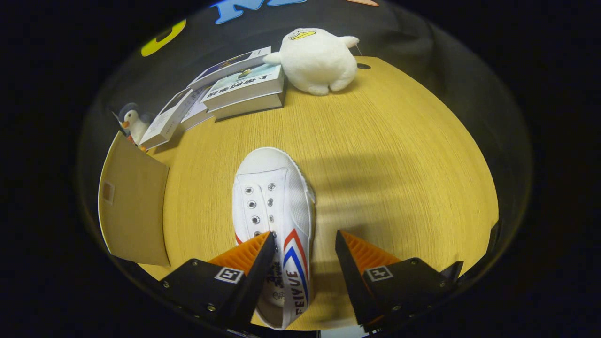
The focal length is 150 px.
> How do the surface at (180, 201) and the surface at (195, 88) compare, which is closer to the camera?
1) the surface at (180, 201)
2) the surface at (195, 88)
1
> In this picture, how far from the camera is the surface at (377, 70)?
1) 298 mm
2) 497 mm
1
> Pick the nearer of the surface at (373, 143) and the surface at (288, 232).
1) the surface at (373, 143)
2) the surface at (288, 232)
2
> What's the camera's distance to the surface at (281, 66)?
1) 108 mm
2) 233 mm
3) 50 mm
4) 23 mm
2
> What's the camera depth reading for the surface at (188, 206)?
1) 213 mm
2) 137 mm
1
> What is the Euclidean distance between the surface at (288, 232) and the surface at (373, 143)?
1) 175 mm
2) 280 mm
1
